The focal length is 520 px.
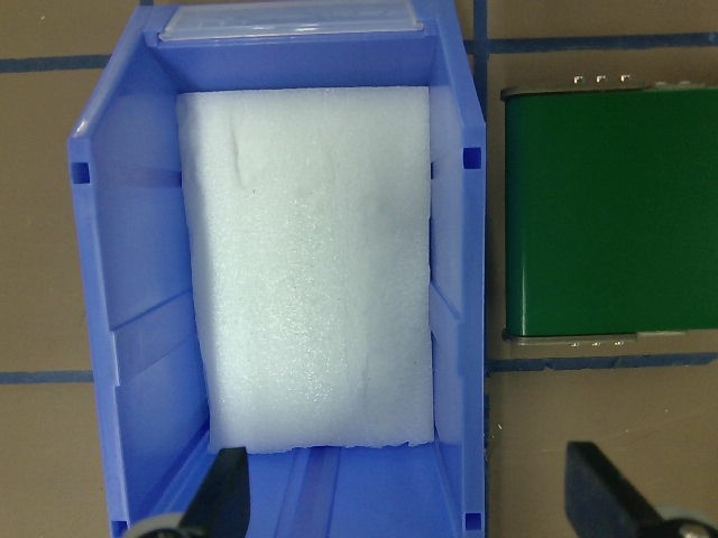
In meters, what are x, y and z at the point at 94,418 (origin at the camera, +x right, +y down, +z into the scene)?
(-0.212, 0.117, 0.413)

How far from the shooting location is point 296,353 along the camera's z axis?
373mm

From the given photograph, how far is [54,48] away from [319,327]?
0.28 meters

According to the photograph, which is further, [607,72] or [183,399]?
[607,72]

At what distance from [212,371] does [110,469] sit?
10.5 centimetres

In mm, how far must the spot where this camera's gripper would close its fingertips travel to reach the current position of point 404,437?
229

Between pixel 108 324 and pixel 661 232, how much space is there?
325 millimetres

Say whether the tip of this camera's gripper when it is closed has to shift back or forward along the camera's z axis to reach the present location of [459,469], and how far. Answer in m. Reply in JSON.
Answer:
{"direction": "forward", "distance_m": 0.120}

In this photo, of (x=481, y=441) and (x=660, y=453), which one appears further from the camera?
(x=660, y=453)

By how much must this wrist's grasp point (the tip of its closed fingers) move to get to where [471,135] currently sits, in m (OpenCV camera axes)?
(0.040, -0.123, 0.089)

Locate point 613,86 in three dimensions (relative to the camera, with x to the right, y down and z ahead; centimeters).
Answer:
(15.0, -11.0, 31.0)

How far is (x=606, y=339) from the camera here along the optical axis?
1.081 feet

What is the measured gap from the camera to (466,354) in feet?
0.86

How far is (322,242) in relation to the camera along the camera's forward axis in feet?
1.20

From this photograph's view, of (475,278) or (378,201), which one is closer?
(475,278)

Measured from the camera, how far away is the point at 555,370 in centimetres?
40.8

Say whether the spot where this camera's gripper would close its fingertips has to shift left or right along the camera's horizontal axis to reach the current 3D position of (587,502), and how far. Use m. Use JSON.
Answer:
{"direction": "right", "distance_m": 0.044}

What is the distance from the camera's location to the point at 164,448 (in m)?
0.32

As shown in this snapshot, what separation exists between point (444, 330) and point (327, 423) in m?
0.13

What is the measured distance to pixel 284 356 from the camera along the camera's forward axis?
0.37 meters

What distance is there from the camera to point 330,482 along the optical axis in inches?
13.67

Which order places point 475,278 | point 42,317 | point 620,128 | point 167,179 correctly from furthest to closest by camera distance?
point 42,317 → point 167,179 → point 620,128 → point 475,278

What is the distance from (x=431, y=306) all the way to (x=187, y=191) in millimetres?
187

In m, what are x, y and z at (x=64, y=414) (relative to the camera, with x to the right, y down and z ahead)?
(-0.236, 0.114, 0.413)

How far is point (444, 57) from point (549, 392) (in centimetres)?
26.8

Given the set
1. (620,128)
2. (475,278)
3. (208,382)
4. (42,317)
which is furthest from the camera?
(42,317)

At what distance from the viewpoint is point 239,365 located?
0.37 metres
